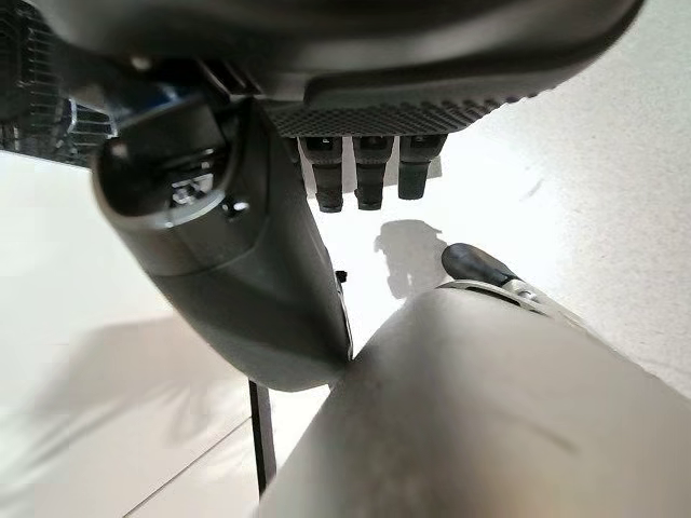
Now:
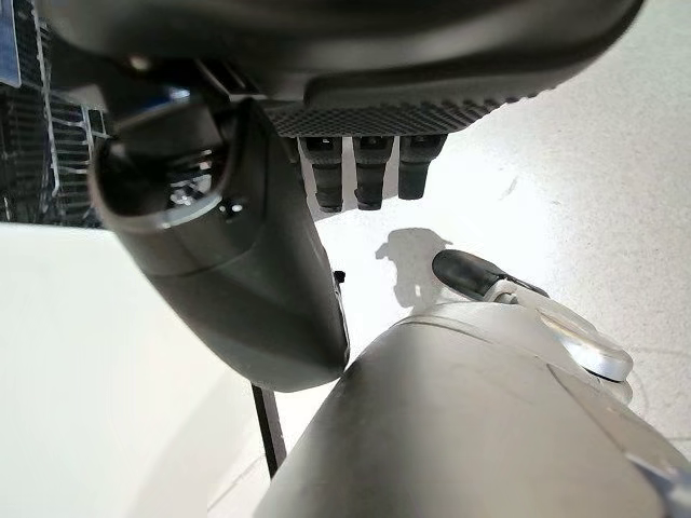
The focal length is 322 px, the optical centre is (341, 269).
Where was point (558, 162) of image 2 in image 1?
[587, 169]
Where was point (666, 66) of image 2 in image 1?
out of view
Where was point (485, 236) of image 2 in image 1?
[500, 235]
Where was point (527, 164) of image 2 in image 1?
[555, 167]
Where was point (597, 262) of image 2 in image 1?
[607, 276]
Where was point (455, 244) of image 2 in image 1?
[468, 239]
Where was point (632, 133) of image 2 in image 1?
[666, 150]
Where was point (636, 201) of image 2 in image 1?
[658, 220]
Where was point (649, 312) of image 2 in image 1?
[649, 332]
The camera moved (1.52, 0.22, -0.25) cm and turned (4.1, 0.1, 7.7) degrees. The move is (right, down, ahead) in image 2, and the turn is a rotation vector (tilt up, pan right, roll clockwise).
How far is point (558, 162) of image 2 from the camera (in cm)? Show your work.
Match in image 1: (587, 169)
Lens distortion: small
Without the rotation = (587, 169) rotated by (-4.1, -0.1, -7.7) degrees = (567, 163)
Disparity in x = 567 - 558 = 9 px, too small to triangulate
Estimated depth ≈ 57.0 cm
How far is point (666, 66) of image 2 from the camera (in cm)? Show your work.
Match in image 1: out of view, so can't triangulate
Estimated depth ≈ 52.6 cm
